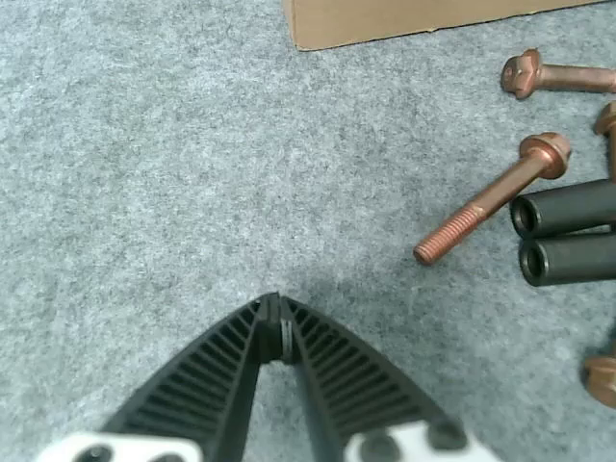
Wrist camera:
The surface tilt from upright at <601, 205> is 87 degrees.
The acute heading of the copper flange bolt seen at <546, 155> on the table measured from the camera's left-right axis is 44 degrees.
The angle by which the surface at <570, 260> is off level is 4 degrees.
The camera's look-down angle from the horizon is 68 degrees.
